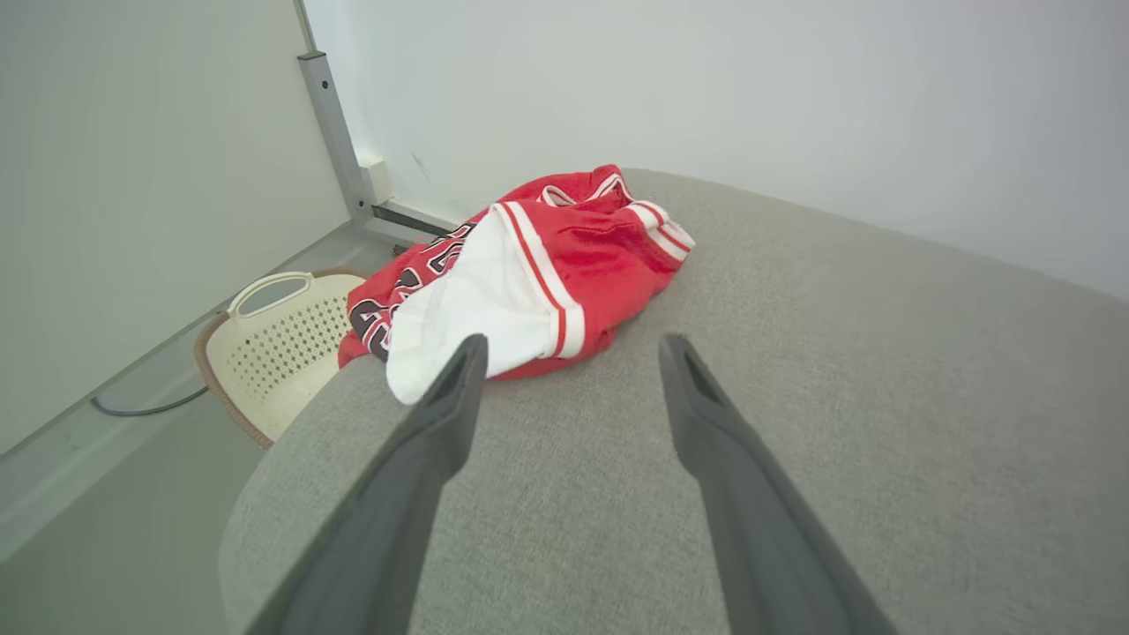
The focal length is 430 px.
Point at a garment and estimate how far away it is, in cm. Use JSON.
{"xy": [566, 254], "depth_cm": 26.1}
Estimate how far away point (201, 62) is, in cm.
55.8
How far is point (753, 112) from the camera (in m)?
0.536
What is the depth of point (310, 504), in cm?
22.3
